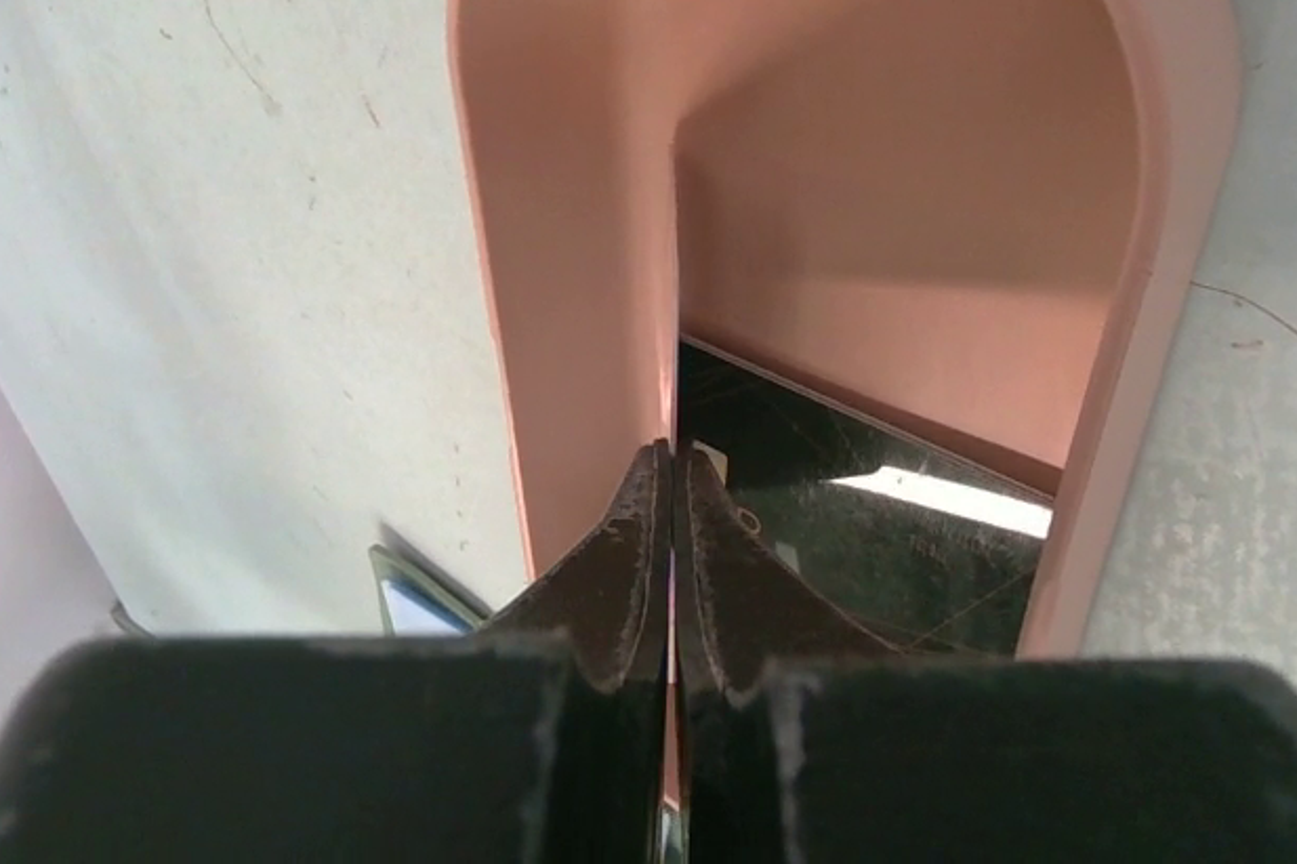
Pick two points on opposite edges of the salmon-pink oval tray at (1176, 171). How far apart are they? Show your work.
Real size ≈ 10.8 cm
Edge pixels: (482, 255), (1197, 255)
Size in pixels = 1197 - 482 = 715 px
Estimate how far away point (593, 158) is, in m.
0.165
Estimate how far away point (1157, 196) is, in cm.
10.6
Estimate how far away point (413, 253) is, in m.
0.246
